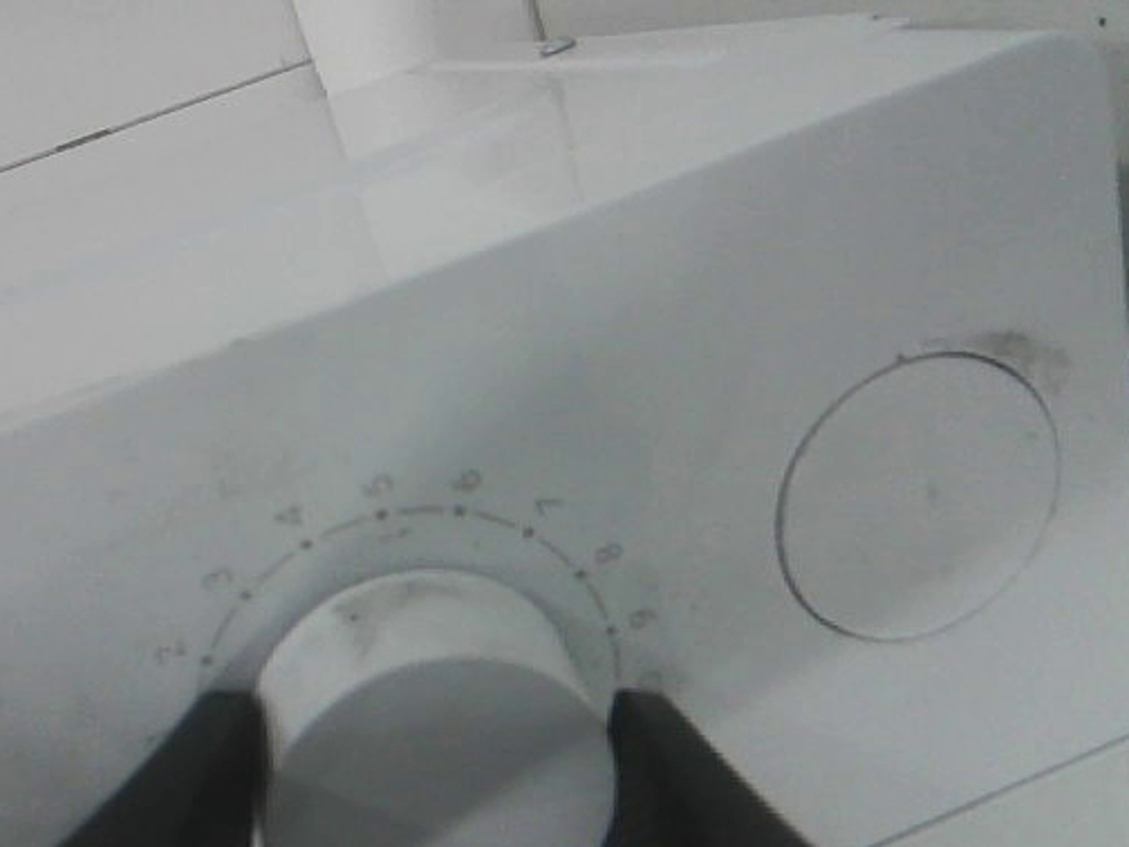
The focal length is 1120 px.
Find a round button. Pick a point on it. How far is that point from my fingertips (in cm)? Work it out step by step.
Where the fingertips would meet: pixel (429, 789), depth ~ 12.0 cm
Round button: pixel (919, 496), depth ~ 12.5 cm
Forward = object depth - fingertip depth = 12.5 - 12.0 = 0.5 cm
Right of the fingertips ~ 5.4 cm
Down from the fingertips ~ -3.2 cm
Straight-line distance = sqrt(forward**2 + right**2 + down**2) = sqrt(0.5**2 + 5.4**2 + (-3.2)**2) = 6.3 cm
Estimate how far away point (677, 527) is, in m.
0.118
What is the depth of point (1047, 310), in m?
0.121
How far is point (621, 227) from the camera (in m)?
0.107
